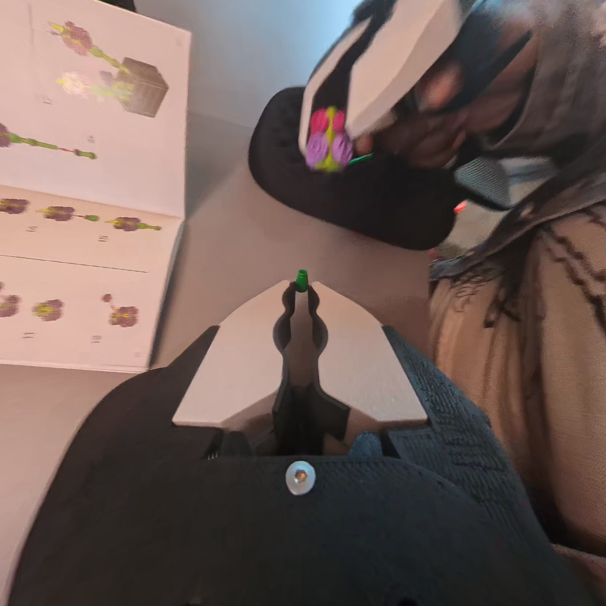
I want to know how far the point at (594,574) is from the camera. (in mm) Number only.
103

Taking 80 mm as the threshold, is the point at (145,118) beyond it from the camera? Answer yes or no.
Yes.

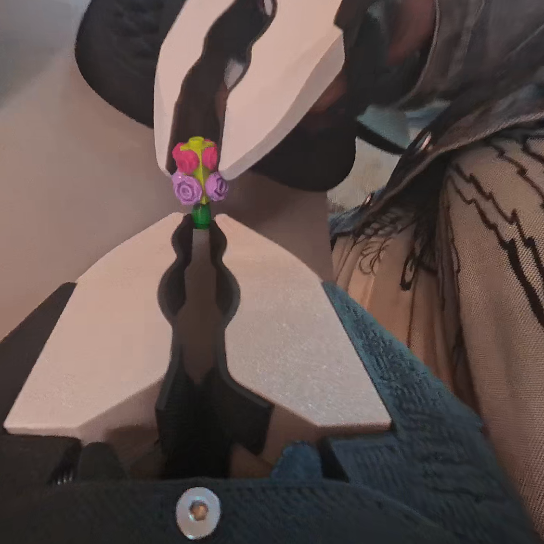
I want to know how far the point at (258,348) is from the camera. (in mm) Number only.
79

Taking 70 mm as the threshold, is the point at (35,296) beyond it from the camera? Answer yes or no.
Yes.

